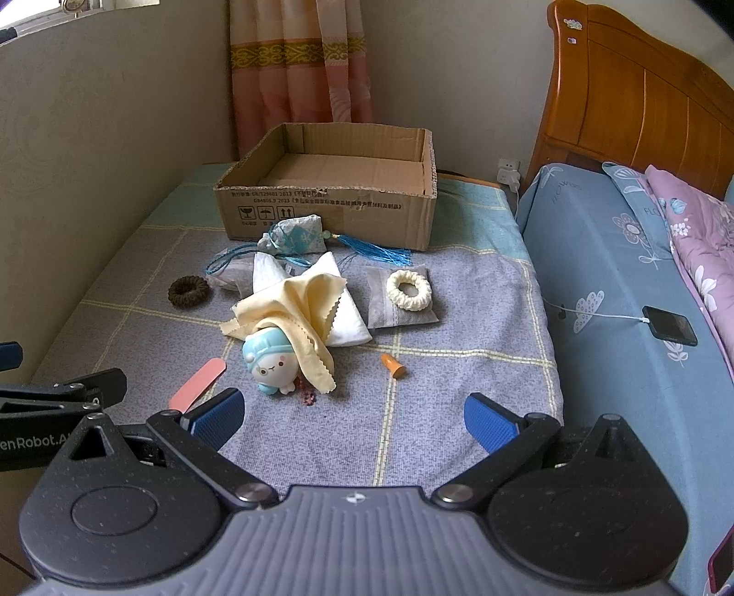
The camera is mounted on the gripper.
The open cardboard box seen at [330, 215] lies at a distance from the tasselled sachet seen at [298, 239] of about 4.4 cm.
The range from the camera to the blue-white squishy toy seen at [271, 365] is 25.3 cm.
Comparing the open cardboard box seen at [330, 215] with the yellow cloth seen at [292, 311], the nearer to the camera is the yellow cloth.
